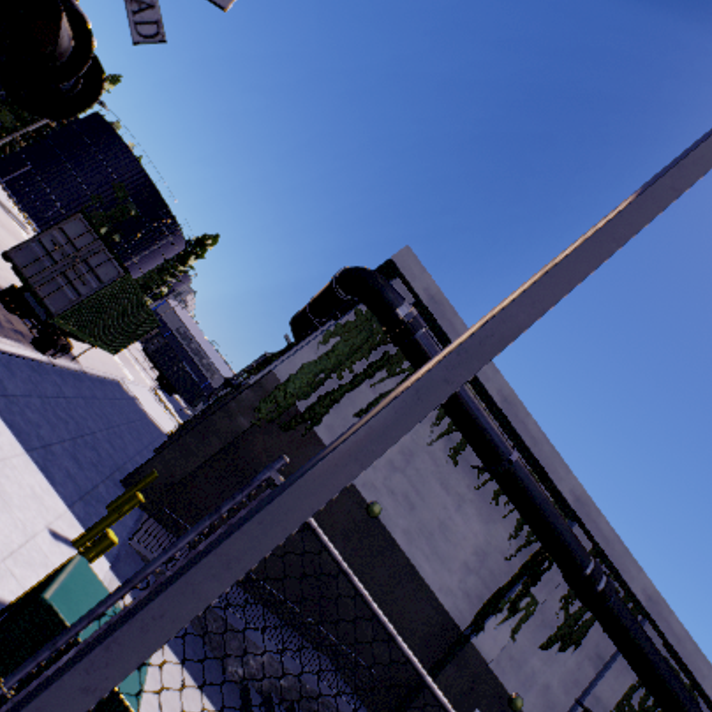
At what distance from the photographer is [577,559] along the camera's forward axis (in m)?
17.6

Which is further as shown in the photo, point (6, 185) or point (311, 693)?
point (6, 185)

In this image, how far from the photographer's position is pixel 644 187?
3.43 meters

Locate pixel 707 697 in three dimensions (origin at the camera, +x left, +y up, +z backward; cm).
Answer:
(-1153, -1098, -1929)

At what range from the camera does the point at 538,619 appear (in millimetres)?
18642

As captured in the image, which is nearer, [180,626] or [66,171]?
[180,626]

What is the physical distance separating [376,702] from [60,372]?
13646 mm

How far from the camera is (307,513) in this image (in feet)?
8.87

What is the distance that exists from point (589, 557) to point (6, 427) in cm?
1606

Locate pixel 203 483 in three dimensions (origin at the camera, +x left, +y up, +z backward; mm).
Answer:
(4270, -3522, -16707)

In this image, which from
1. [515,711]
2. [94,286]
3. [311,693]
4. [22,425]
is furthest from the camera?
[515,711]

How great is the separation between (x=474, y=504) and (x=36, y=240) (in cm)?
1525

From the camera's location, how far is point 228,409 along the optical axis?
54.1ft

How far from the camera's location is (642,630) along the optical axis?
18.1m

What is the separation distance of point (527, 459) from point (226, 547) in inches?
696

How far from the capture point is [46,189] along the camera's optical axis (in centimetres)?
5754

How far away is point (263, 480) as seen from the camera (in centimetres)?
296

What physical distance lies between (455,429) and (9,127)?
2435 inches

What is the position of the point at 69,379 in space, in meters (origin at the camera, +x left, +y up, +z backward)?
(9.17, -0.66, -18.75)

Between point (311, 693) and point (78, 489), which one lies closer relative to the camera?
point (78, 489)

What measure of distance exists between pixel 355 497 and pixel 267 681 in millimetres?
5538

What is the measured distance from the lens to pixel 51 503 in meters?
10.0

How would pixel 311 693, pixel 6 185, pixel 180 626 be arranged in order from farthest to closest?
pixel 6 185
pixel 311 693
pixel 180 626
